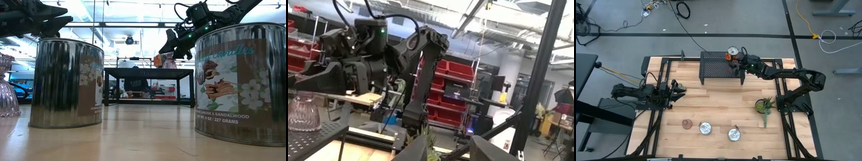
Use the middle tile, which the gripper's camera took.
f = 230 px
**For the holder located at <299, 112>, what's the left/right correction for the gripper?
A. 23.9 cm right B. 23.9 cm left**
B

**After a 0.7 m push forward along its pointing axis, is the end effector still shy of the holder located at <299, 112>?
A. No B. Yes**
A

